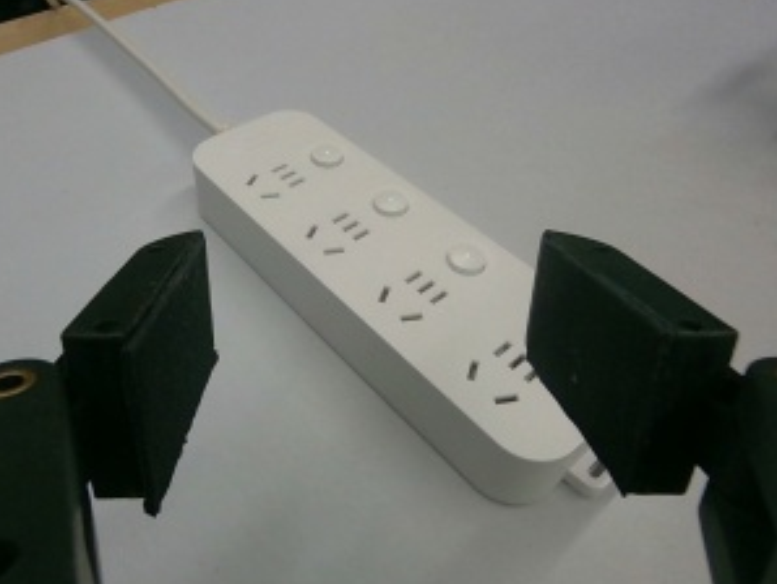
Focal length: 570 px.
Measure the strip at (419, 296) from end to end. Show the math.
Actual size: about 21.8 cm
Edges: (242, 122), (611, 484)
Size in pixels = sqrt((611 - 242)^2 + (484 - 122)^2) = 517 px
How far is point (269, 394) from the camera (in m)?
0.213
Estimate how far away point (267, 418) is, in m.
0.207
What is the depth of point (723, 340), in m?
0.075
